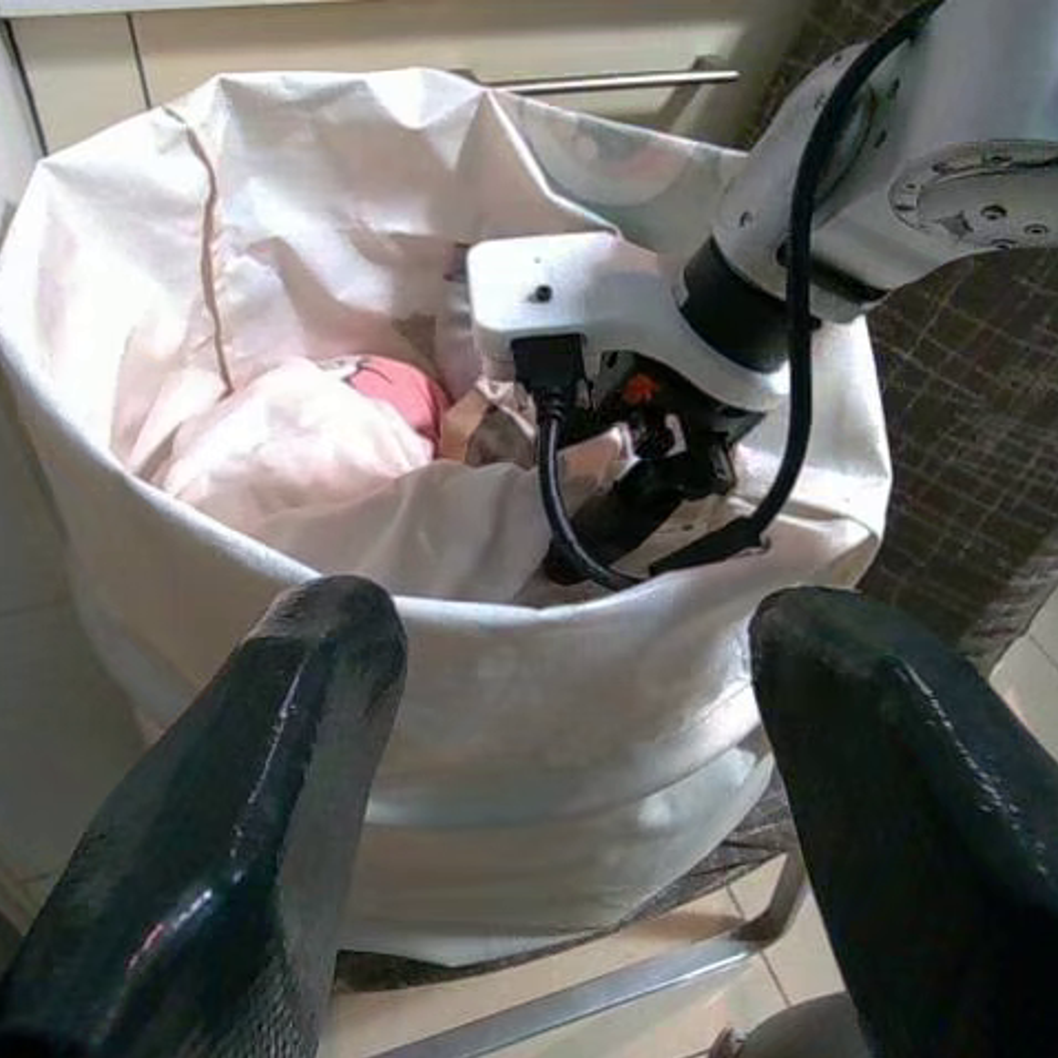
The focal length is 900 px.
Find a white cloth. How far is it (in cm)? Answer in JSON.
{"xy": [264, 222], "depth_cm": 48.6}
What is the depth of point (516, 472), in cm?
36.6
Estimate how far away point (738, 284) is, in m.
0.274
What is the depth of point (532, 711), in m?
0.263
